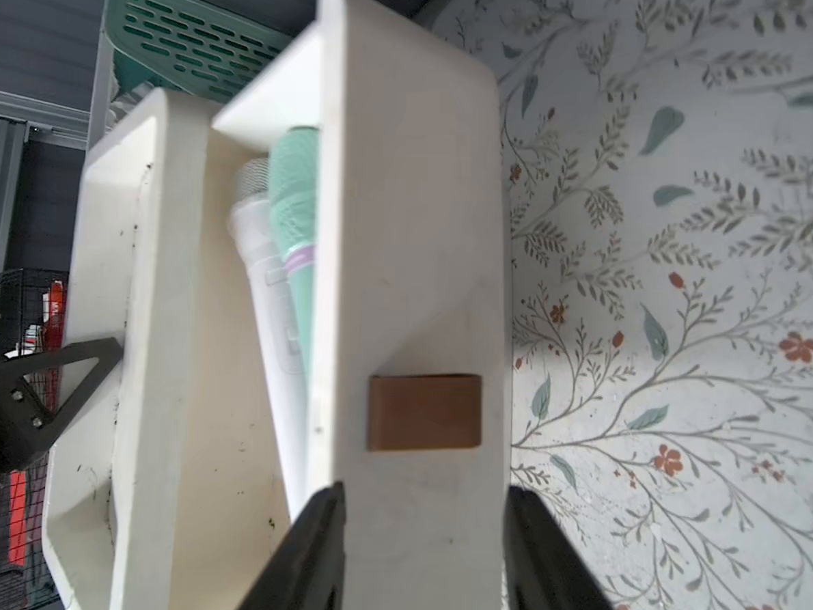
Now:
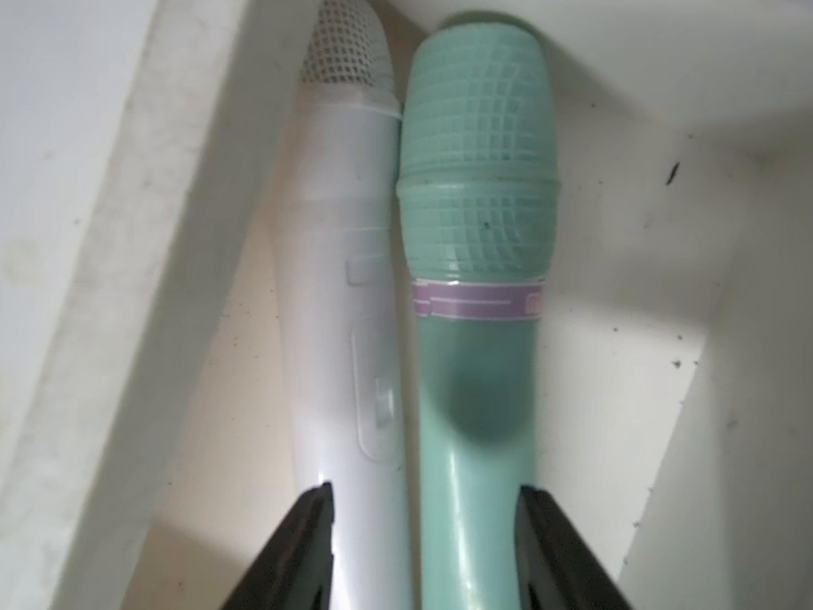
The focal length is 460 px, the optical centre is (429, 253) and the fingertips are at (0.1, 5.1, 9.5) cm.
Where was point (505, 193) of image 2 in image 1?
[285, 204]
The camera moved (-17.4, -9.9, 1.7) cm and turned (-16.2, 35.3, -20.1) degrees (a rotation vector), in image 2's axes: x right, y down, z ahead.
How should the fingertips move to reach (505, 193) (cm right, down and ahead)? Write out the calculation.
Same point in image 1: (285, 204)
Lens distortion: small
Without the rotation = (285, 204) rotated by (16.2, -35.3, 20.1) degrees = (-136, -170)
Shift in x = -136 - 505 = -641 px
Pixels from centre = -136 - 429 = -565 px
Depth = (focal length · move right - pixels from centre · move ahead) / shift = (460 · (-17.4) - (-565) · 1.7) / (-641) = (-8004 - (-960.5)) / (-641) = -7043.5 / (-641) = 11.0 cm
Right of the camera = (x - centre x) · depth / focal length = (505 - 429) · 11.0 / 460 = 1.8 cm
Down from the camera = (y - centre y) · depth / focal length = (193 - 253) · 11.0 / 460 = -1.4 cm
Offset = (right, down, depth) - fingertips = (1.8, -1.4, 11.0) - (0.1, 5.1, 9.5) = (1.7, -6.5, 1.5) cm
Between the fingers? no
